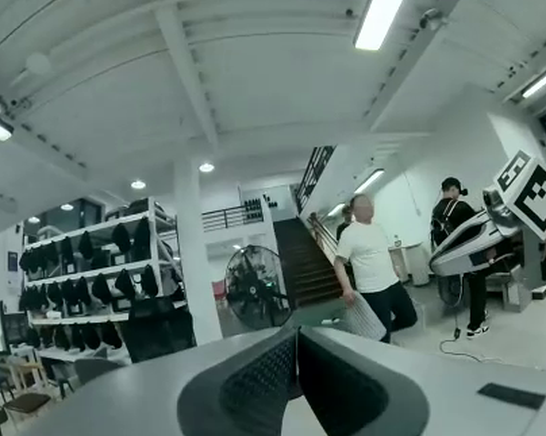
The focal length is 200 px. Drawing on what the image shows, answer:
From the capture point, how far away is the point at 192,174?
2.34 metres

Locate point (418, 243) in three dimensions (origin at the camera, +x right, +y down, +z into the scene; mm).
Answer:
(2646, 462, 3173)

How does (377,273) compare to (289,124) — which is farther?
(289,124)

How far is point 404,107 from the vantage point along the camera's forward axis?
7.358 ft

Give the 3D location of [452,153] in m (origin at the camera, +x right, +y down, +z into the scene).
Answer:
(2.603, -0.993, 2.286)

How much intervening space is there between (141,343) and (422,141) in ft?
14.54

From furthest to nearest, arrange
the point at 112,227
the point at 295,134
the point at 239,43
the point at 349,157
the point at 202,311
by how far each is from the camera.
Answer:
the point at 349,157, the point at 295,134, the point at 202,311, the point at 112,227, the point at 239,43

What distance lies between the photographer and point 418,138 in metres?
2.91

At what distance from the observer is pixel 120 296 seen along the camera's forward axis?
1.62 meters

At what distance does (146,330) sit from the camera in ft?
4.08

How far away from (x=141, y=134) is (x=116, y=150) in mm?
468

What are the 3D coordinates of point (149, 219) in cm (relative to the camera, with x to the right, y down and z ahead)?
(-110.4, 0.7, 170.2)

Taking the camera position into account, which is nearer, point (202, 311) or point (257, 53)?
point (257, 53)

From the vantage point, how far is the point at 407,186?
3397 millimetres

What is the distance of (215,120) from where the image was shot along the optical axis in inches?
85.81

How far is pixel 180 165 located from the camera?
233.0 cm

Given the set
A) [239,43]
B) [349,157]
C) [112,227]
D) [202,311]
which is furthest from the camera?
[349,157]

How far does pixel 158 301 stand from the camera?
134.6cm

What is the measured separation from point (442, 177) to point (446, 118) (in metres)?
0.93

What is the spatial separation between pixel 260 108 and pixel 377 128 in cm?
164.2

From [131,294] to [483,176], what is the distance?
4137mm

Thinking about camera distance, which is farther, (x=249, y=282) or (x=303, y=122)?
(x=303, y=122)

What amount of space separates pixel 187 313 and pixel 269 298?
2.388 feet
